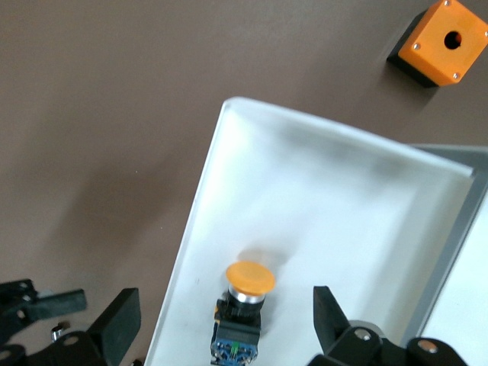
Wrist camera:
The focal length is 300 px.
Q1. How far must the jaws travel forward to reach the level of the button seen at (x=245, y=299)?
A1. approx. 5.0cm

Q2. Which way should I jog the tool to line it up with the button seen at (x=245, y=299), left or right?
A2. right

